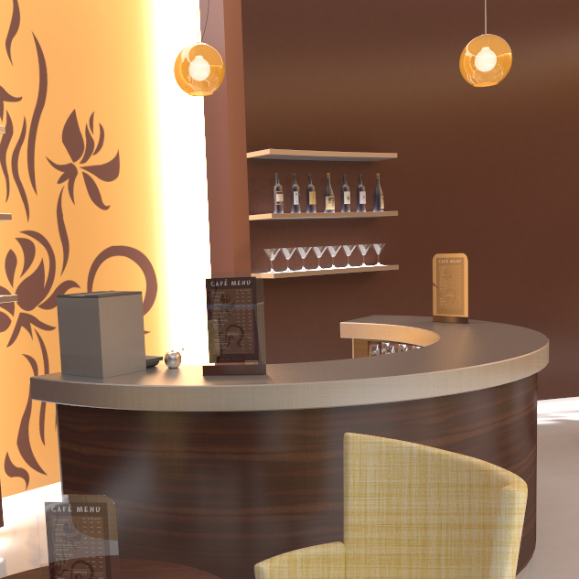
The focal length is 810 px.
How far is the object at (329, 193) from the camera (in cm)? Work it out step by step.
Edge pixels: (329, 173), (329, 213)
Physical size ≈ 30.6 cm
Size in the image = 213 - 173 = 40 px
Distance = focal length * physical size / size in the image = 810 * 30.6 / 40 = 619.6 cm
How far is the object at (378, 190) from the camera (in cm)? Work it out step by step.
Edge pixels: (378, 173), (378, 211)
Physical size ≈ 30.2 cm
Size in the image = 211 - 173 = 38 px
Distance = focal length * physical size / size in the image = 810 * 30.2 / 38 = 643.7 cm
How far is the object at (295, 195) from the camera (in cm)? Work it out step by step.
Edge pixels: (295, 173), (294, 213)
Physical size ≈ 29.4 cm
Size in the image = sqrt((295 - 294)^2 + (213 - 173)^2) = 40 px
Distance = focal length * physical size / size in the image = 810 * 29.4 / 40 = 595.4 cm
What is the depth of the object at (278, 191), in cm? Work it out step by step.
Edge pixels: (278, 173), (278, 214)
Physical size ≈ 29.4 cm
Size in the image = 214 - 173 = 41 px
Distance = focal length * physical size / size in the image = 810 * 29.4 / 41 = 580.8 cm
